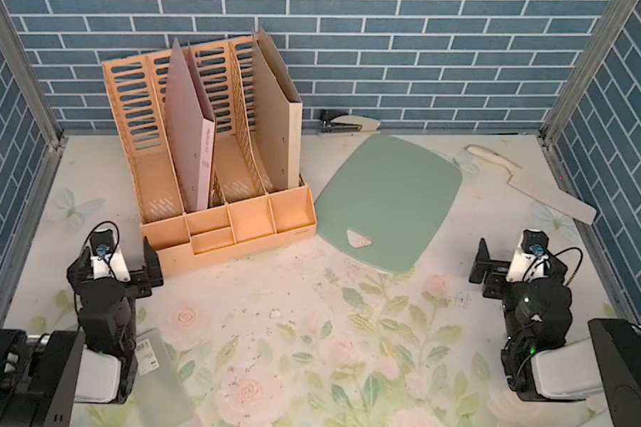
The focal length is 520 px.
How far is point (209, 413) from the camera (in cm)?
83.9
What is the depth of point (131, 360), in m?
0.72
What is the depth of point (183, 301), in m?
0.96
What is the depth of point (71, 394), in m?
0.50
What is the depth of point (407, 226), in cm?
106.8
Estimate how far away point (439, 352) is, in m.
0.90
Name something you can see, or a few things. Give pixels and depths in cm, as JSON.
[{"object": "beige folder", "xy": [278, 134], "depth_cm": 97.4}, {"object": "pink folder", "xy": [192, 156], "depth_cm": 92.1}, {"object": "black white stapler", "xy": [330, 120], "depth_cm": 122.3}]
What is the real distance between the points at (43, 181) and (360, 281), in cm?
75.4
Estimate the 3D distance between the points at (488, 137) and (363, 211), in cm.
40.2
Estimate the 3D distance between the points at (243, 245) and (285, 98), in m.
0.30
